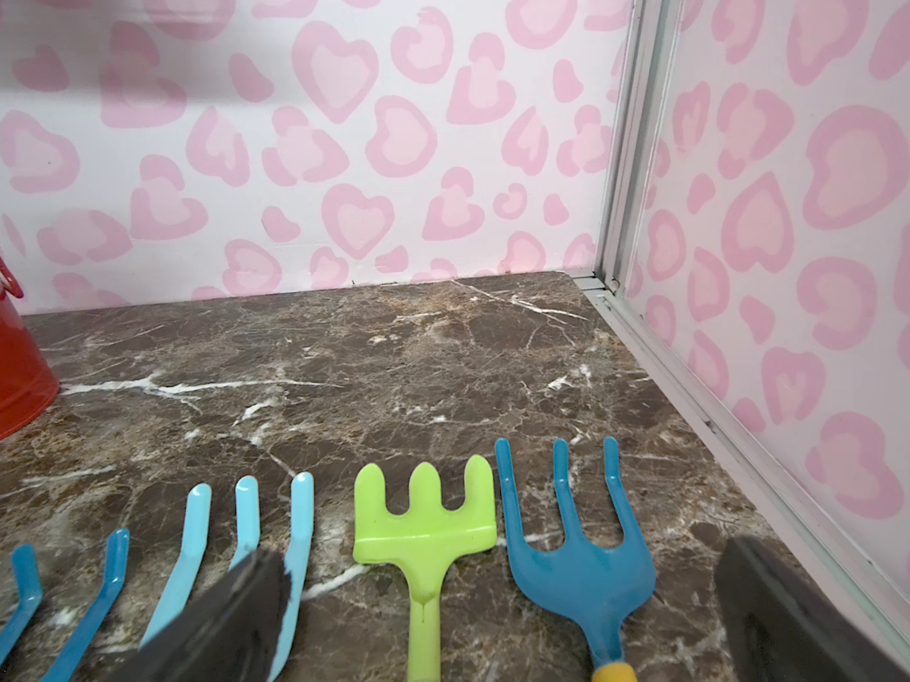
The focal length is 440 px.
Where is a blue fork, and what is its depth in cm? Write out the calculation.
Position in the image: (590, 582)
Endpoints: (516, 583), (654, 567)
Apparent size = sqrt((654 - 516)^2 + (583 - 567)^2) = 139 px
Physical size ≈ 6.7 cm
Distance from the camera = focal length * physical size / apparent size = 440 * 6.7 / 139 = 21.2 cm
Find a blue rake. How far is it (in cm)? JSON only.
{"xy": [57, 678], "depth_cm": 17.1}
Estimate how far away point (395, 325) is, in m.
0.404
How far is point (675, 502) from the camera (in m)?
0.256
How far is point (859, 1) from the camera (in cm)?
27.1
